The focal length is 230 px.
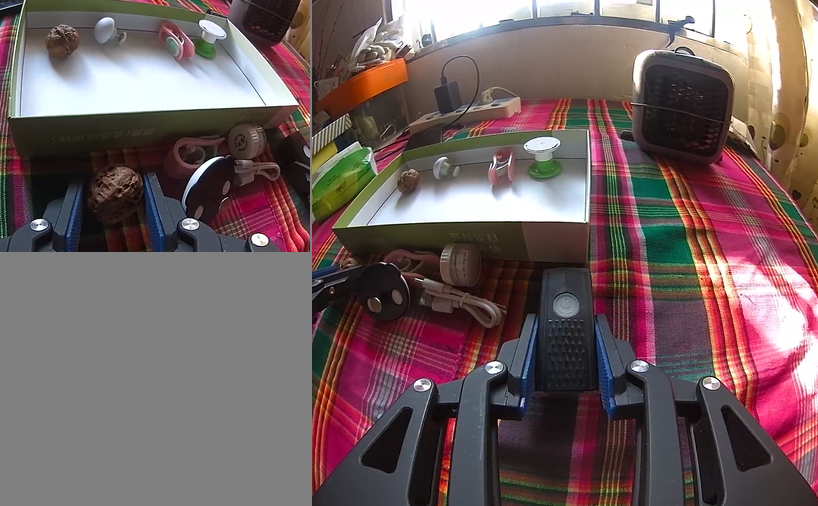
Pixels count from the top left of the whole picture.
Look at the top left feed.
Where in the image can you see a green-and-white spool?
[208, 39]

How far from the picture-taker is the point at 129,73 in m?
0.191

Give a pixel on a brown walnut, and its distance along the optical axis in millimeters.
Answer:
[115,194], 102 millimeters

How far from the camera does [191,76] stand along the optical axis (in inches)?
8.57

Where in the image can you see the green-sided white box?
(144, 128)

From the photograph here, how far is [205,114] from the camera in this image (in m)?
0.142

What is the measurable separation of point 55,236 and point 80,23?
0.200 metres

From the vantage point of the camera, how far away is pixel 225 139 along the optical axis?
0.181 metres

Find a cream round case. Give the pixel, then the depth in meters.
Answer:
[246, 140], 0.161 meters

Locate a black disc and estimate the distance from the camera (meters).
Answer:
(210, 189), 0.125 meters

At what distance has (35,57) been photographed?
166 mm

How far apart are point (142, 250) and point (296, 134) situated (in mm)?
172

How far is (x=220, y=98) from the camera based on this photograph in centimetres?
21.3

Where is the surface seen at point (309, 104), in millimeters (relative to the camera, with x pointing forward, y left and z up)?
(294, -235, 30)

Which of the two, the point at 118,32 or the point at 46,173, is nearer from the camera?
the point at 46,173

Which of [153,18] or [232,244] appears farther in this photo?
[153,18]

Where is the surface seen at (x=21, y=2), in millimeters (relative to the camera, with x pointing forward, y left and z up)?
(203, 144, 140)

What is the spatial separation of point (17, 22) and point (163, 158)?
195mm

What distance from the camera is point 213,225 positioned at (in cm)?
13.5

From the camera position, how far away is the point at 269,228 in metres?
0.147

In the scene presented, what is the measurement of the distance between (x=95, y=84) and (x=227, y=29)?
0.193 m

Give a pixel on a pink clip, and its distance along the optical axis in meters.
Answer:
(176, 40), 0.221 meters

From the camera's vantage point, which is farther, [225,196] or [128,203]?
[225,196]
